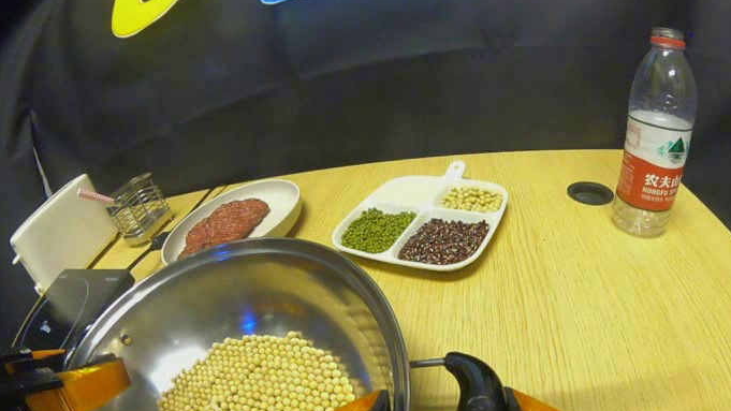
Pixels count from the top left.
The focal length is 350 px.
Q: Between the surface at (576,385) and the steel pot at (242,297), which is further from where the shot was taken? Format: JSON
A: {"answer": "steel pot at (242,297)"}
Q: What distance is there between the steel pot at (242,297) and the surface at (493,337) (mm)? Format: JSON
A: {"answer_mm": 196}
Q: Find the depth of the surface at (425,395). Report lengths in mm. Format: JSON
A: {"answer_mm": 187}
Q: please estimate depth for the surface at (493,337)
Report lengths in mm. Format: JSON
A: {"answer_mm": 214}
